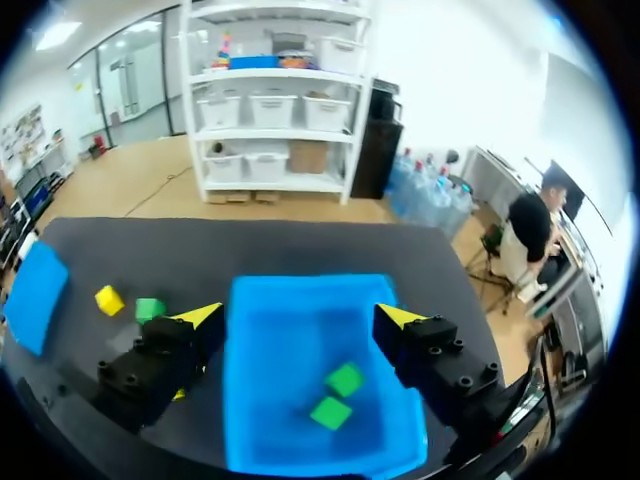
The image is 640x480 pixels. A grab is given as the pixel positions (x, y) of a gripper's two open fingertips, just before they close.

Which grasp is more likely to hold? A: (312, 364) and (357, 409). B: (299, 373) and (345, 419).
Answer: A

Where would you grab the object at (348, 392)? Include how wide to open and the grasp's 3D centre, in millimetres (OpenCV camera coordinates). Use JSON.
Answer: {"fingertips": [[322, 397], [357, 367]], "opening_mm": 55, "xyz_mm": [38, 167, 193]}

